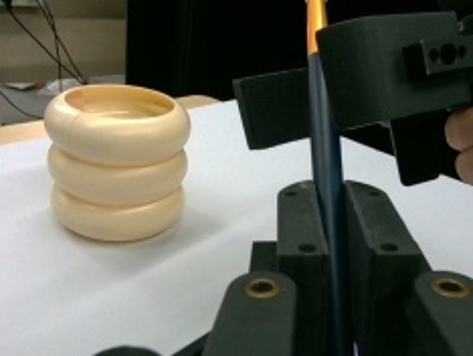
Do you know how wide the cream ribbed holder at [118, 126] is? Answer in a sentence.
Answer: The physical width of the cream ribbed holder at [118, 126] comes out to 9.7 cm.
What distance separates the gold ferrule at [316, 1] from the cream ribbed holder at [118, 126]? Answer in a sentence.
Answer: The gold ferrule at [316, 1] and the cream ribbed holder at [118, 126] are 18.7 cm apart.
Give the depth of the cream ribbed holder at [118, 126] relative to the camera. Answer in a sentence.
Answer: The cream ribbed holder at [118, 126] appears at a camera distance of 29.0 cm.
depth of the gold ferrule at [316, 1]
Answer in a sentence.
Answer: From where the picture was taken, the gold ferrule at [316, 1] is about 15.2 cm away.
